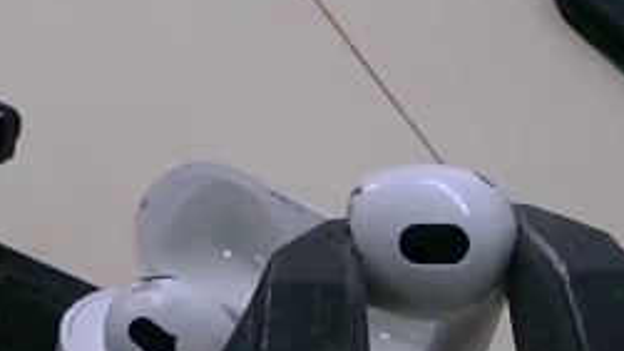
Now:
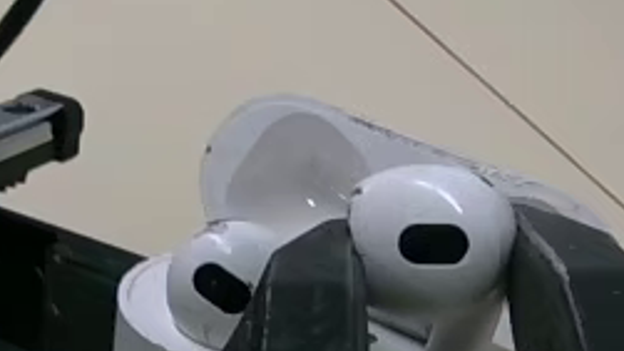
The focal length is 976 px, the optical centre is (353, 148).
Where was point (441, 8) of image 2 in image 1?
[397, 61]
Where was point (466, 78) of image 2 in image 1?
[410, 137]
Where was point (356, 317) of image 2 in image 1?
on the gripper
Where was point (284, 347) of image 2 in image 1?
on the gripper
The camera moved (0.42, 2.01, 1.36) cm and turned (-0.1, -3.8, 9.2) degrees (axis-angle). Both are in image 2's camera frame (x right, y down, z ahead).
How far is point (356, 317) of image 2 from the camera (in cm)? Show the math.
Same point in image 1: it moves with the camera, so can't triangulate
Depth: about 7.6 cm
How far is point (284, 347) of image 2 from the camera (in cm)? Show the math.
Same point in image 1: it moves with the camera, so can't triangulate
Depth: about 7.3 cm
